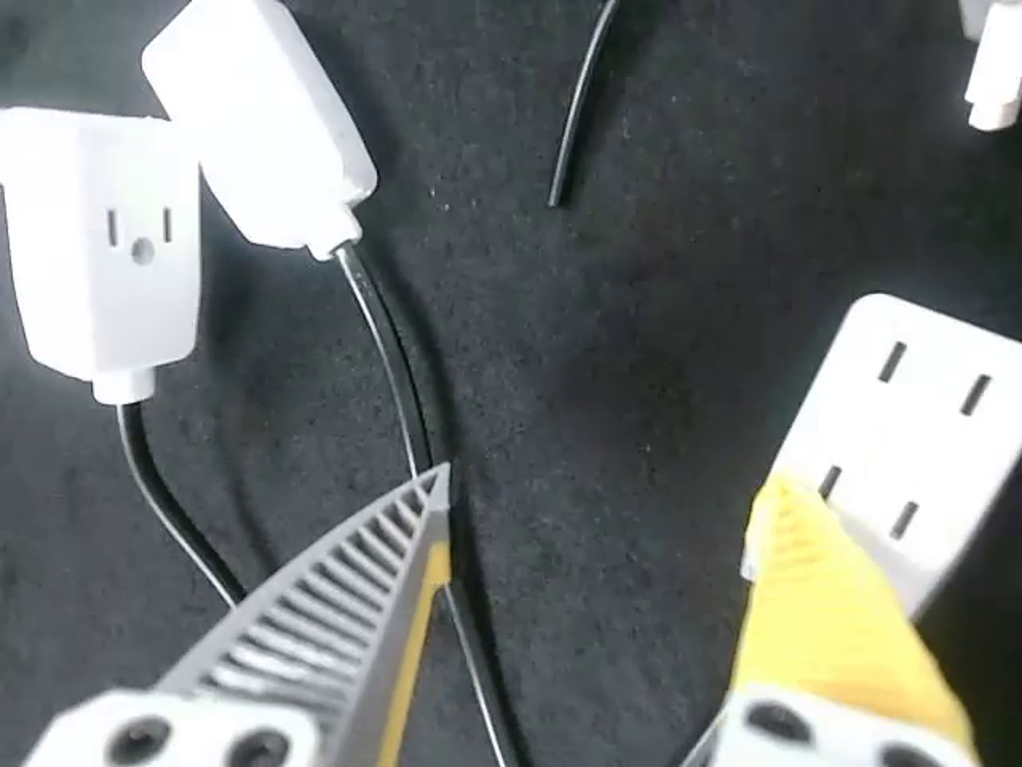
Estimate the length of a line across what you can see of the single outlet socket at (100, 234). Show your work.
Physical span ≈ 5.6 cm
Endpoints: (100, 115), (100, 379)
Apparent span = 379 - 115 = 264 px
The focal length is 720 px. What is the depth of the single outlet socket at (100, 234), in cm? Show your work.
Depth = focal length * physical span / apparent span = 720 * 5.6 / 264 = 15.3 cm
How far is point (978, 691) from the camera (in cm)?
13.0
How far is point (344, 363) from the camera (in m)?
0.165
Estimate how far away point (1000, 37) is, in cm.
11.6
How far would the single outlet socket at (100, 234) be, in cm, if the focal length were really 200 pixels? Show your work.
Depth = focal length * physical span / apparent span = 200 * 5.6 / 264 = 4.2 cm
